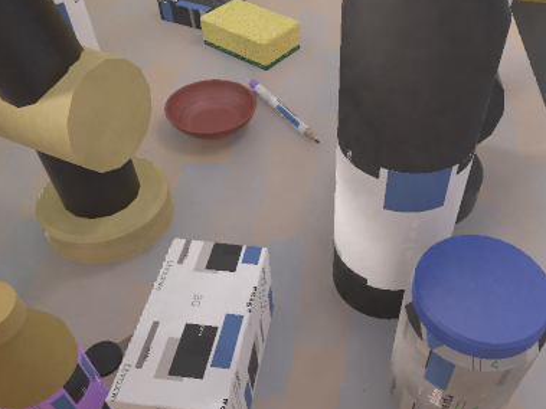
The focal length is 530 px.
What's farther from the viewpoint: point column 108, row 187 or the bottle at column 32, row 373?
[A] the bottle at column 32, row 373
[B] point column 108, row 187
B
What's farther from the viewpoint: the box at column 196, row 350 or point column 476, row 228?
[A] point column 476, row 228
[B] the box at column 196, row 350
A
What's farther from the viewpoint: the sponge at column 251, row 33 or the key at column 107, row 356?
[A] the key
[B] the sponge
B
